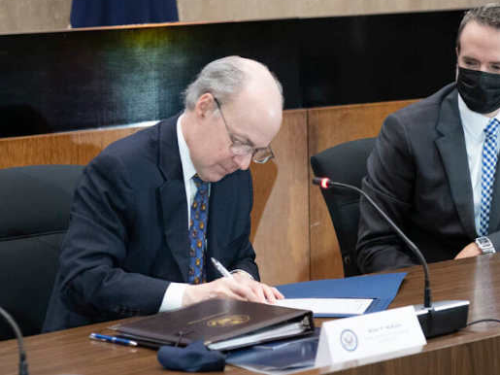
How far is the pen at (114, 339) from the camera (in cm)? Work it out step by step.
Edge pixels: (89, 335), (138, 344)
Physical span across the view ~ 9.1 cm
Span in the image = sqrt((138 - 89)**2 + (344 - 335)**2) = 50 px
Focal length ~ 1570 px
Depth = focal length * physical span / span in the image = 1570 * 9.1 / 50 = 285.7 cm
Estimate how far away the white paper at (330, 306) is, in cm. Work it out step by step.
Edge pixels: (274, 303), (371, 303)
Physical span across the view ~ 18.7 cm
Span in the image = 371 - 274 = 97 px
Depth = focal length * physical span / span in the image = 1570 * 18.7 / 97 = 302.7 cm
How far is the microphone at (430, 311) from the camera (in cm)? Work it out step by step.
Edge pixels: (341, 182), (452, 333)
Physical span across the view ~ 33.9 cm
Span in the image = sqrt((452 - 341)**2 + (333 - 182)**2) = 187 px
Depth = focal length * physical span / span in the image = 1570 * 33.9 / 187 = 284.6 cm
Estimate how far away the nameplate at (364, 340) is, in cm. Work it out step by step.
Edge pixels: (317, 349), (421, 329)
Physical span across the view ~ 18.1 cm
Span in the image = sqrt((421 - 317)**2 + (349 - 329)**2) = 106 px
Depth = focal length * physical span / span in the image = 1570 * 18.1 / 106 = 268.1 cm
